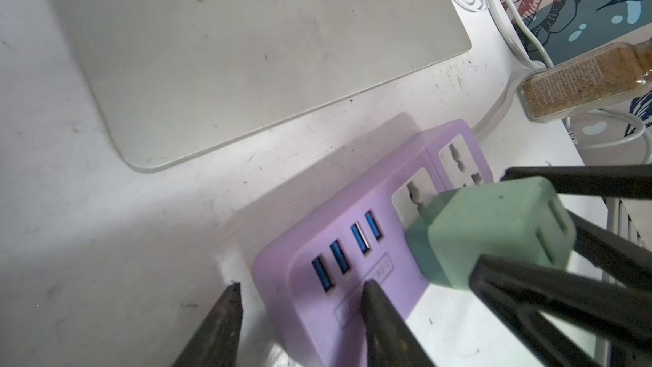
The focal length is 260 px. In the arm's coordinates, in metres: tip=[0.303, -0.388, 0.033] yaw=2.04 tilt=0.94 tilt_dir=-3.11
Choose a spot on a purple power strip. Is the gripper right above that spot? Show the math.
Purple power strip: at (311, 296)
Going straight down, the gripper lands at: (298, 293)
Gap right in the picture: about -0.001 m
Gap up in the picture: about 0.000 m
Picture right, in the arm's axes = (cos(yaw), sin(yaw)) = (cos(2.04), sin(2.04)) = (-0.452, 0.892)
Picture up, in the arm's axes = (-sin(yaw), cos(yaw)) = (-0.892, -0.452)
Move = gap right * picture right + gap up * picture up = -0.001 * (-0.452, 0.892) + 0.000 * (-0.892, -0.452) = (0.000, -0.001) m
New position = tip + move = (0.303, -0.388) + (0.000, -0.001) = (0.303, -0.389) m
Distance to move = sqrt(0.000^2 + (-0.001)^2) = 0.001 m
Lined up (within 0.02 m)? 0.001 < 0.02, so yes
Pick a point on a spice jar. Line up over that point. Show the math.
Spice jar: at (575, 77)
Going straight down, the gripper lands at: (298, 293)
Gap right in the picture: about 0.319 m
Gap up in the picture: about 0.174 m
Picture right, in the arm's axes = (cos(yaw), sin(yaw)) = (cos(2.04), sin(2.04)) = (-0.452, 0.892)
Picture up, in the arm's axes = (-sin(yaw), cos(yaw)) = (-0.892, -0.452)
Move = gap right * picture right + gap up * picture up = 0.319 * (-0.452, 0.892) + 0.174 * (-0.892, -0.452) = (-0.299, 0.206) m
New position = tip + move = (0.303, -0.388) + (-0.299, 0.206) = (0.004, -0.182) m
Distance to move = sqrt((-0.299)^2 + 0.206^2) = 0.363 m
Lined up already (within 0.02 m)? 0.363 >= 0.02, so no
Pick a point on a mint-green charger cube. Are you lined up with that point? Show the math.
Mint-green charger cube: at (509, 220)
Going straight down, the gripper lands at: (298, 293)
Gap right in the picture: about 0.051 m
Gap up in the picture: about 0.023 m
Picture right, in the arm's axes = (cos(yaw), sin(yaw)) = (cos(2.04), sin(2.04)) = (-0.452, 0.892)
Picture up, in the arm's axes = (-sin(yaw), cos(yaw)) = (-0.892, -0.452)
Move = gap right * picture right + gap up * picture up = 0.051 * (-0.452, 0.892) + 0.023 * (-0.892, -0.452) = (-0.044, 0.035) m
New position = tip + move = (0.303, -0.388) + (-0.044, 0.035) = (0.259, -0.353) m
Distance to move = sqrt((-0.044)^2 + 0.035^2) = 0.056 m
Lined up (within 0.02 m)? 0.056 >= 0.02, so no
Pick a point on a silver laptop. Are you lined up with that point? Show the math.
Silver laptop: at (227, 26)
Going straight down, the gripper lands at: (298, 293)
Gap right in the picture: about -0.035 m
Gap up in the picture: about 0.105 m
Picture right, in the arm's axes = (cos(yaw), sin(yaw)) = (cos(2.04), sin(2.04)) = (-0.452, 0.892)
Picture up, in the arm's axes = (-sin(yaw), cos(yaw)) = (-0.892, -0.452)
Move = gap right * picture right + gap up * picture up = -0.035 * (-0.452, 0.892) + 0.105 * (-0.892, -0.452) = (-0.078, -0.079) m
New position = tip + move = (0.303, -0.388) + (-0.078, -0.079) = (0.225, -0.467) m
Distance to move = sqrt((-0.078)^2 + (-0.079)^2) = 0.111 m
Lined up (within 0.02 m)? 0.111 >= 0.02, so no
